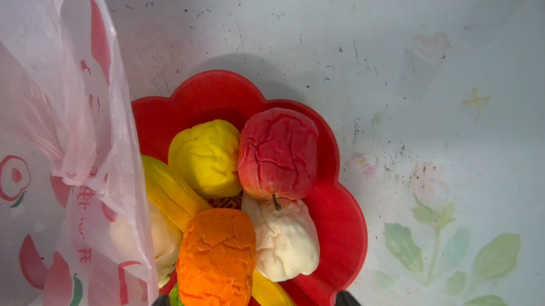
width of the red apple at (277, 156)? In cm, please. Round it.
About 6 cm
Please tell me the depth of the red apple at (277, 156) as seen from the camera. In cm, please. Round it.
About 17 cm
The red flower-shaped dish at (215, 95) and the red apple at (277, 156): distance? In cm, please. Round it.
About 9 cm
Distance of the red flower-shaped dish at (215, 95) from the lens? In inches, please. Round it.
About 9 in
